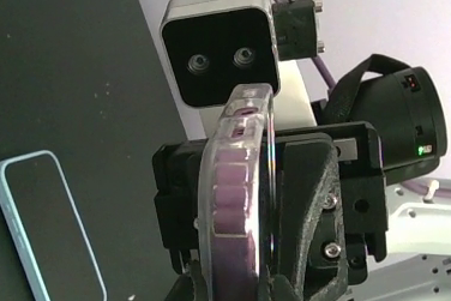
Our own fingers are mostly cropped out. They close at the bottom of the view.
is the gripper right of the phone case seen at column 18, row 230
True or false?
true

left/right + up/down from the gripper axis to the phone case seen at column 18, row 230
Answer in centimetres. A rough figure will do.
left by 17 and down by 15

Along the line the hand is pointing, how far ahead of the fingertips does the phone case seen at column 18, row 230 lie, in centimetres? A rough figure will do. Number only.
22

